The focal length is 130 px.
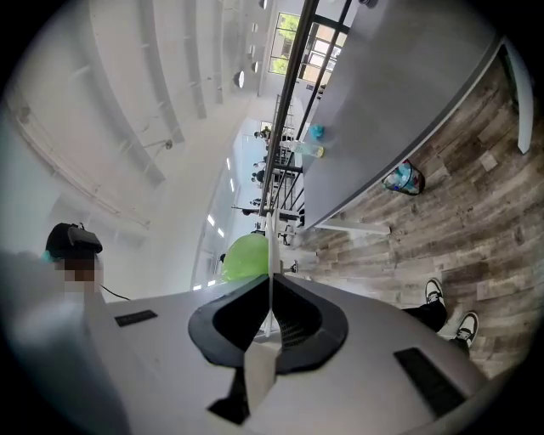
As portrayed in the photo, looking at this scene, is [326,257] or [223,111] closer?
[326,257]

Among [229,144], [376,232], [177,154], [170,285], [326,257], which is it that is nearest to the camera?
[376,232]

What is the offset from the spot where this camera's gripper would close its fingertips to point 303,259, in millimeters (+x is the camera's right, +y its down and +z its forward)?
(633, 819, 2297)

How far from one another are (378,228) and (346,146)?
0.662 m

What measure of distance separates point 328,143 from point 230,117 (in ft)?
15.618

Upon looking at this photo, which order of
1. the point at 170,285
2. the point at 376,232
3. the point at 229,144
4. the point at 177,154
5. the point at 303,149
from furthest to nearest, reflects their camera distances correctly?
the point at 229,144, the point at 177,154, the point at 170,285, the point at 376,232, the point at 303,149

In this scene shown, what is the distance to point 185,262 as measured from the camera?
239.4cm

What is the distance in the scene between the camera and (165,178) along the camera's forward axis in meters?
2.595

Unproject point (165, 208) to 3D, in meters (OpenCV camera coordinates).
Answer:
(-2.467, -0.151, 2.480)

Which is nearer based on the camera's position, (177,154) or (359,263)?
(359,263)

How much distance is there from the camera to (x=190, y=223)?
2624 mm

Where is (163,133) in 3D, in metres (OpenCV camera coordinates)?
(-2.653, -1.996, 2.275)

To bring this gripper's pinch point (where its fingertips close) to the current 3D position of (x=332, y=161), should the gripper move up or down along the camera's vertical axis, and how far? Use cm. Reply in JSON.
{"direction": "up", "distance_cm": 30.2}

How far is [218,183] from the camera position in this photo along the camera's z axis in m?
3.118

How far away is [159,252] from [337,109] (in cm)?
356.0

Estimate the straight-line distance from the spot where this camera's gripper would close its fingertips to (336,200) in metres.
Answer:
0.482

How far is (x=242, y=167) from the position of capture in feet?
14.970

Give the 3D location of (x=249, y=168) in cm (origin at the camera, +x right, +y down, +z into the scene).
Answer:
(-83.1, -172.6, 457.8)

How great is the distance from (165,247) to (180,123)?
10.763 ft

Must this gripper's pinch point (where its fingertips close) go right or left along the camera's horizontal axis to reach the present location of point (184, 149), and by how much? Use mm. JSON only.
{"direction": "left", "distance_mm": 2437}

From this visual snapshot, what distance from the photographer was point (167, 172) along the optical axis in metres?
2.611

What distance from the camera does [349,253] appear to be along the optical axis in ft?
3.947

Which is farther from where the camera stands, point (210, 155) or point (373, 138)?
point (210, 155)

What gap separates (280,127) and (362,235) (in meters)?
1.239

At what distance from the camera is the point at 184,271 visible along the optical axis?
2345 millimetres

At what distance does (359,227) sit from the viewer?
70.2 cm

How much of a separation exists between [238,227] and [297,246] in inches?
91.38
